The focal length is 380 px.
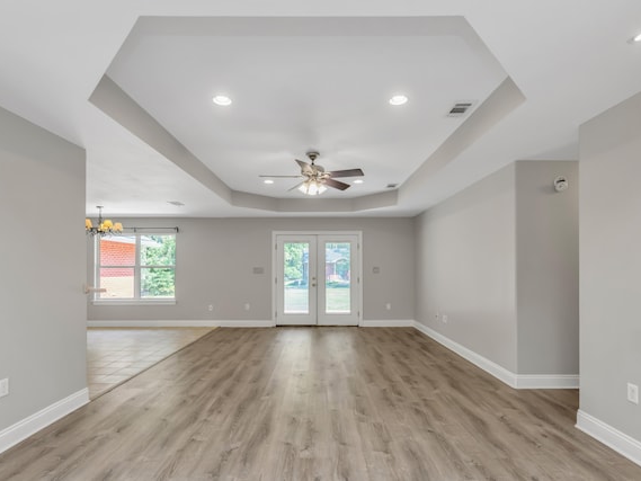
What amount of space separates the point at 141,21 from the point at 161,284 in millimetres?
7099

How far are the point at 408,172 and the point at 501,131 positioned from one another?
94.6 inches

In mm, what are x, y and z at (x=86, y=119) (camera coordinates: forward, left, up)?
(2848, 1742, 896)

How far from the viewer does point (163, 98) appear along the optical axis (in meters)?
3.03

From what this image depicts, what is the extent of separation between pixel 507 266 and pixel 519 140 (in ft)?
4.93

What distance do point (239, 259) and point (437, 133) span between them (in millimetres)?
5490

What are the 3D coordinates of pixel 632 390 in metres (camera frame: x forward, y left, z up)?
(2.61, -2.12, -1.02)

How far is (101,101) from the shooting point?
8.78 ft

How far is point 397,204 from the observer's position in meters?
6.83

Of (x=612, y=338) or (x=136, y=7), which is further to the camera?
(x=612, y=338)

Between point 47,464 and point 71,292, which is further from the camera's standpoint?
point 71,292

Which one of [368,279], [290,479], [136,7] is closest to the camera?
[136,7]

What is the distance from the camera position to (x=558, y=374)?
13.3 ft

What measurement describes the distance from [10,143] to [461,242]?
5.25 m

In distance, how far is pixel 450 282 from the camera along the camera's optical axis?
242 inches

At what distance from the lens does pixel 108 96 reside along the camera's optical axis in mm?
2758

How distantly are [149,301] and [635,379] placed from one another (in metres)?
8.12

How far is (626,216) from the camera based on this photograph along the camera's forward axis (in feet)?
8.82

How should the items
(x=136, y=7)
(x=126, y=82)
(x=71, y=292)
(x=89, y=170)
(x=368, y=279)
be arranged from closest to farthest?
(x=136, y=7) < (x=126, y=82) < (x=71, y=292) < (x=89, y=170) < (x=368, y=279)

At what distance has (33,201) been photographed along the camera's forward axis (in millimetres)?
3002

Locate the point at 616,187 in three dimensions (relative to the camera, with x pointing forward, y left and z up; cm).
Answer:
(278, -215, 38)

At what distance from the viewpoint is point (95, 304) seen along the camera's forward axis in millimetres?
8245

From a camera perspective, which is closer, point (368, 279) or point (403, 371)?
point (403, 371)
